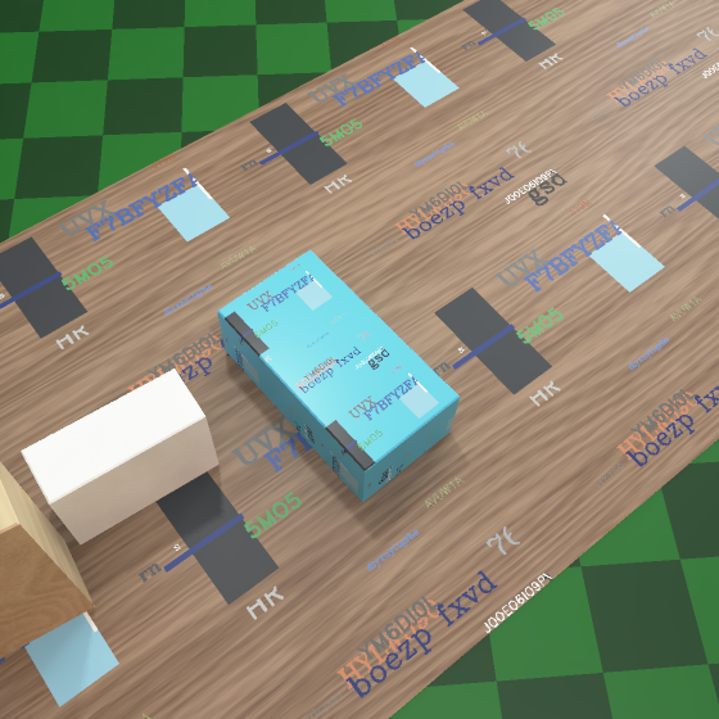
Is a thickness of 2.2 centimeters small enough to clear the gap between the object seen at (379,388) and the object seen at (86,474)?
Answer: Yep.
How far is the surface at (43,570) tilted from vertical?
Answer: 0 degrees.
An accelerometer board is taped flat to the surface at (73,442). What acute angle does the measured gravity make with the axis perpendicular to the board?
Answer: 0 degrees.
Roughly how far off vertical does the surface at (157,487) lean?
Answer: 0 degrees.
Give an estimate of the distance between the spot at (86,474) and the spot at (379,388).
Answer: 13.1 centimeters.
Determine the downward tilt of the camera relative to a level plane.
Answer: 60 degrees.
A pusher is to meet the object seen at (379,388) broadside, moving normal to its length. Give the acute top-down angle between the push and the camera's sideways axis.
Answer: 43 degrees.
